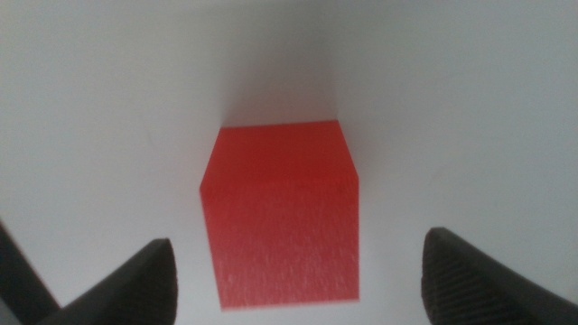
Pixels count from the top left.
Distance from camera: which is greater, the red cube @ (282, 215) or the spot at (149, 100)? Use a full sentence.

When the red cube @ (282, 215) and the spot at (149, 100) are compared by camera distance, the farther is the spot at (149, 100).

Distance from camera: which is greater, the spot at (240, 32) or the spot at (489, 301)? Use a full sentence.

When the spot at (240, 32) and the spot at (489, 301) are compared by camera distance, the farther is the spot at (240, 32).

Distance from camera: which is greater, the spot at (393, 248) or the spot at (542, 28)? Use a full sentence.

When the spot at (393, 248) and the spot at (542, 28) are compared by camera distance, the farther is the spot at (393, 248).

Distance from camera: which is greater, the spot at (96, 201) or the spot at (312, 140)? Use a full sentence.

When the spot at (96, 201) and the spot at (312, 140) are compared by camera distance, the farther is the spot at (96, 201).

